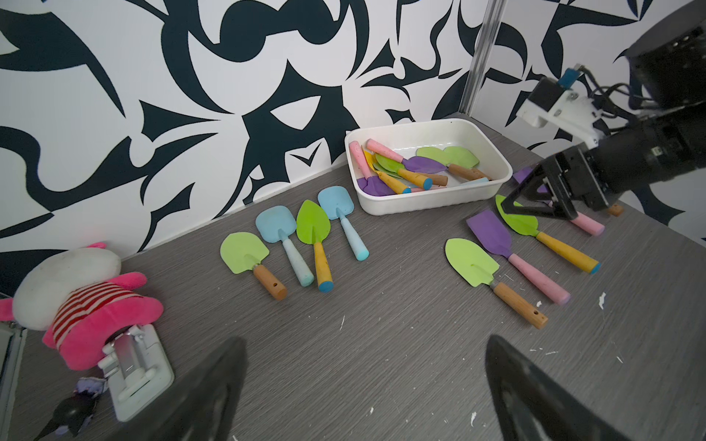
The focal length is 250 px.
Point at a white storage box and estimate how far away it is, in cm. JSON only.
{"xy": [403, 138], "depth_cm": 67.2}
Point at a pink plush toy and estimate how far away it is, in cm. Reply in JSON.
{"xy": [77, 300], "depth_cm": 34.5}
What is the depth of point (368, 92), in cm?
62.6
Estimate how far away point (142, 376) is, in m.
0.335
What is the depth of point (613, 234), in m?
0.518
